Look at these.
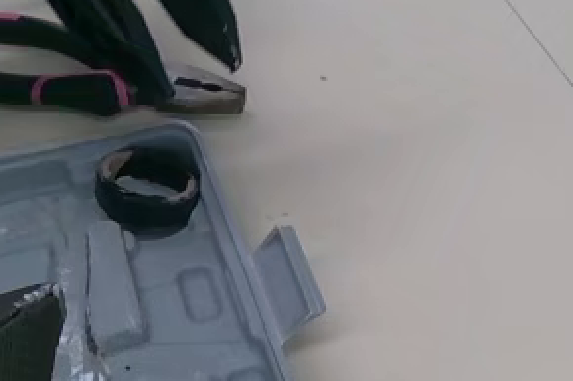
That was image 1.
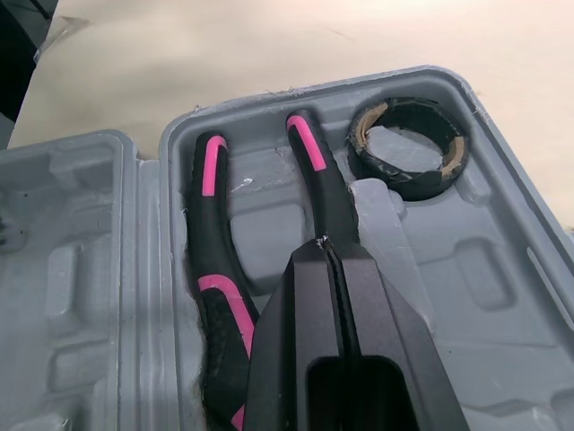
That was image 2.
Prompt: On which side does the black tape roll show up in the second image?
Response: Right

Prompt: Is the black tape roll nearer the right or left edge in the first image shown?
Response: Left

